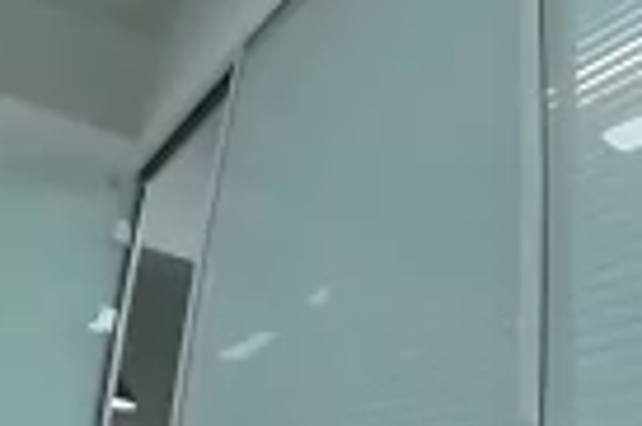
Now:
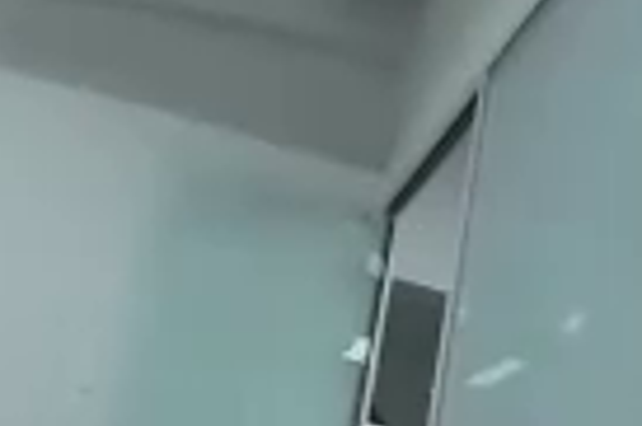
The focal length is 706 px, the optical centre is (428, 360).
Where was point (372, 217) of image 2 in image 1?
[122, 182]
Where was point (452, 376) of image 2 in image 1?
[198, 348]
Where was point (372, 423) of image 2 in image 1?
[119, 397]
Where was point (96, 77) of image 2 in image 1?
out of view
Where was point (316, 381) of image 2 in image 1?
[61, 352]
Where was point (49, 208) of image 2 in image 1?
out of view
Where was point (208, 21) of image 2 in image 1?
out of view
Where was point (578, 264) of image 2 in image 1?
[319, 237]
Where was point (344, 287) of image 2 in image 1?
[91, 254]
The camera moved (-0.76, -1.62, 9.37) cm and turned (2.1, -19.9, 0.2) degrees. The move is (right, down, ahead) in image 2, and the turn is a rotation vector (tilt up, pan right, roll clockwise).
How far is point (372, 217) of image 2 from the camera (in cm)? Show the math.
Match in image 1: (122, 182)
Lens distortion: too large to triangulate
Depth by eye: about 269.2 cm
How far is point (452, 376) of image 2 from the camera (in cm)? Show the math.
Match in image 1: (198, 348)
Lens distortion: small
Without the rotation = (198, 348) rotated by (-2.1, 19.9, -0.2) degrees = (451, 374)
Shift in y = 374 - 376 = -2 px, too small to triangulate
Depth by eye: about 159.2 cm
